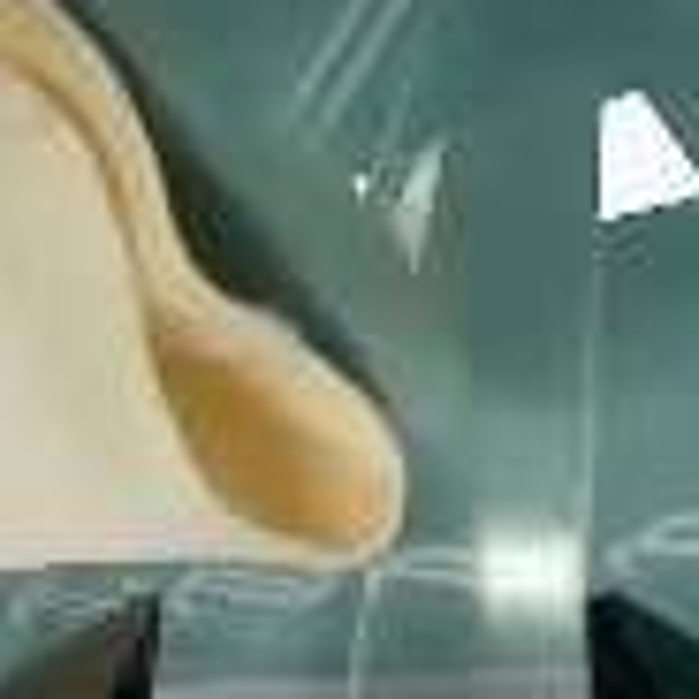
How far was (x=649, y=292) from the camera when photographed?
0.582ft

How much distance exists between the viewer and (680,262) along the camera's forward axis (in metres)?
0.172

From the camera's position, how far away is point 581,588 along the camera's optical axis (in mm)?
227

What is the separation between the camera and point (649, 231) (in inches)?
6.71

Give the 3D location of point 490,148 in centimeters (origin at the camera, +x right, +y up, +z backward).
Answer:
(1.4, 2.0, -16.9)

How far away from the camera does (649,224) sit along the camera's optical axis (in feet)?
0.557

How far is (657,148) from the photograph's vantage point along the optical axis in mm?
162

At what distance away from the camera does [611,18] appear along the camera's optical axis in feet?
0.497

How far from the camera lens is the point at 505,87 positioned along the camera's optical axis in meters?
0.162

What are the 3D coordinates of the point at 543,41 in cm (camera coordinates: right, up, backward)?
(1.7, 2.8, -15.6)

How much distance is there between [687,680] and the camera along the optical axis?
0.552 feet
